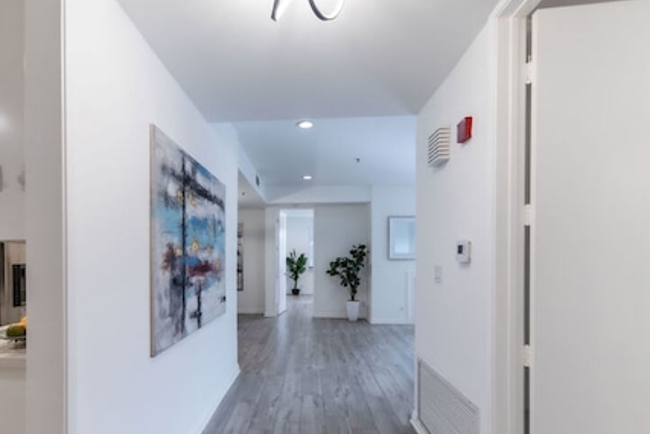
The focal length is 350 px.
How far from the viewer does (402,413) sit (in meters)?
2.74

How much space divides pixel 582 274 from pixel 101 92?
2.05 meters

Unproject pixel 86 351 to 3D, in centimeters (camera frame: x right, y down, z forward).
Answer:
(-84, 47, 115)

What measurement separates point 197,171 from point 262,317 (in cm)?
537

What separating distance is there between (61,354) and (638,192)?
220 cm

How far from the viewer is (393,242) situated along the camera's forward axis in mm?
6786

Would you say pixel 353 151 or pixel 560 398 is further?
pixel 353 151

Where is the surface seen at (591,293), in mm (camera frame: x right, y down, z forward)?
(1073, 321, 1474)

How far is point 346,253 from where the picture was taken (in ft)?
24.8

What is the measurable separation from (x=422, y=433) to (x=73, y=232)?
2412mm

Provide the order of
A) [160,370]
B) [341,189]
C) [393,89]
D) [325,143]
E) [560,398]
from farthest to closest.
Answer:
1. [341,189]
2. [325,143]
3. [393,89]
4. [160,370]
5. [560,398]

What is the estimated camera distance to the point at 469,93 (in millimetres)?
1936

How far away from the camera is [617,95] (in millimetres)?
1554

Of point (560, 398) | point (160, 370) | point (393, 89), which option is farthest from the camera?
point (393, 89)

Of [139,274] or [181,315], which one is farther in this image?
[181,315]

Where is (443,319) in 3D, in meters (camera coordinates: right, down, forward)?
(0.70, 0.62, 2.11)

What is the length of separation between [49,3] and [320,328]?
574 cm

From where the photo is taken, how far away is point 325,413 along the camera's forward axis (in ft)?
8.84

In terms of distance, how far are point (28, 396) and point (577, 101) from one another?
231cm

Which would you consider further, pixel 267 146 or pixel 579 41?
pixel 267 146

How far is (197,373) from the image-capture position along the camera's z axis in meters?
2.35

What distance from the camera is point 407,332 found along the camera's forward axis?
5.93 metres

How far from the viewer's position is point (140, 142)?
5.57 feet
